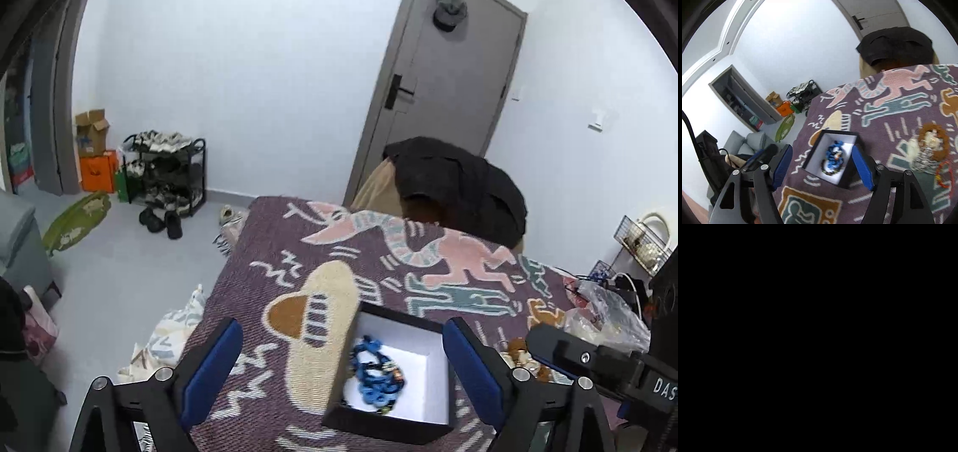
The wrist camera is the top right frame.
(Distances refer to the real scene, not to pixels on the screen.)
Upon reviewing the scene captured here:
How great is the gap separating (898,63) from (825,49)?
1.271 m

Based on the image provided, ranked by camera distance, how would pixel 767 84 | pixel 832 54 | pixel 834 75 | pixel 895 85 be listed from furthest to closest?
1. pixel 767 84
2. pixel 834 75
3. pixel 832 54
4. pixel 895 85

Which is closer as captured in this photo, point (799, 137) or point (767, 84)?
point (799, 137)

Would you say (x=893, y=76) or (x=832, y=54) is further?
(x=832, y=54)

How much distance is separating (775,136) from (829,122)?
2254mm

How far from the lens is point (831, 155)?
260 millimetres

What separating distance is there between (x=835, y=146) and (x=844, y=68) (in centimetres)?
156.6

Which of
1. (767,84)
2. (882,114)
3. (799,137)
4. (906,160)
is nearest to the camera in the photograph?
(906,160)

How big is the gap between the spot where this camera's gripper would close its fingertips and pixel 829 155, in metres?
0.145

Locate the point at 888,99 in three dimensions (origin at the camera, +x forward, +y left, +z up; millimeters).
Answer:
(284, -210, 61)

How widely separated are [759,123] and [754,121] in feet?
0.617

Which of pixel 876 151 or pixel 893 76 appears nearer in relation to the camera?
pixel 876 151

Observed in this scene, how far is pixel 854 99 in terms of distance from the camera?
1.246 feet

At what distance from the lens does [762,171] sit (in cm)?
6.5

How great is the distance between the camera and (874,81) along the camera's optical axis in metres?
0.350

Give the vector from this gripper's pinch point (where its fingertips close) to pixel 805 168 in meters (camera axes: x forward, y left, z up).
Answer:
(0.101, 0.038, -0.082)

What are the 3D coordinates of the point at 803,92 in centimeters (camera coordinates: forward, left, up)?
(189.2, 32.3, 47.4)

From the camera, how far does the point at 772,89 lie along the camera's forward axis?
2251 millimetres

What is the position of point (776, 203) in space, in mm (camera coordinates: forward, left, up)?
(226, 137, -258)

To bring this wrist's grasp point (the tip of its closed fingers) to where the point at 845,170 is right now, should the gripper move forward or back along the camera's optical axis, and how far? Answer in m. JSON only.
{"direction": "forward", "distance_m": 0.042}

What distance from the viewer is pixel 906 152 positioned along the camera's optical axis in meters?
0.163

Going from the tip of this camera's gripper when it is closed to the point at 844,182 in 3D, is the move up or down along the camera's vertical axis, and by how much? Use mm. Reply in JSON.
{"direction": "down", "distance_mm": 84}

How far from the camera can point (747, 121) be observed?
2.941m

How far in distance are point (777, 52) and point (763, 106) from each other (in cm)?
150.5

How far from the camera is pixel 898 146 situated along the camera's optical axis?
0.183 meters

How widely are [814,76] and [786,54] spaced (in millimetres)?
655

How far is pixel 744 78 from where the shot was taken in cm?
192.0
